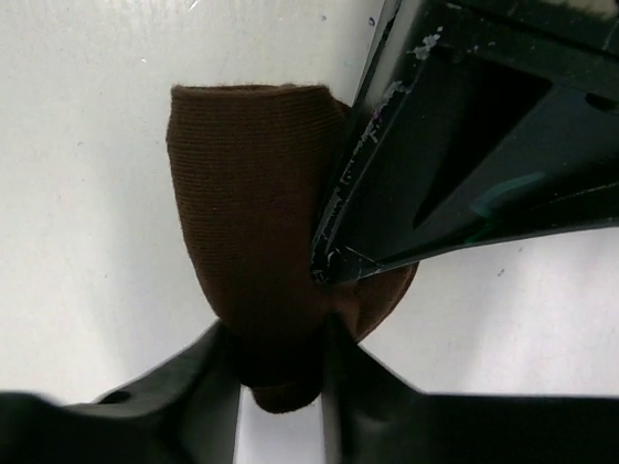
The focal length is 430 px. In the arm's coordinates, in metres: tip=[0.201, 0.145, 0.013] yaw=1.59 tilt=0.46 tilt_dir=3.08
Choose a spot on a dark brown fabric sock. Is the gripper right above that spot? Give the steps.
Dark brown fabric sock: at (249, 148)
Where the gripper would land: (281, 316)
Error right in the image ~ -0.006 m
Error up in the image ~ 0.062 m
Image right, in the arm's axes = (cos(yaw), sin(yaw)) = (cos(1.59), sin(1.59)) = (-0.019, 1.000)
Image up, in the arm's axes = (-sin(yaw), cos(yaw)) = (-1.000, -0.019)
Move = error right * image right + error up * image up = -0.006 * (-0.019, 1.000) + 0.062 * (-1.000, -0.019) = (-0.062, -0.007) m
Goal = tip + move = (0.201, 0.145) + (-0.062, -0.007) = (0.139, 0.138) m
Distance to move = sqrt((-0.062)**2 + (-0.007)**2) = 0.062 m
Lined up (within 0.02 m)? 0.062 >= 0.02, so no
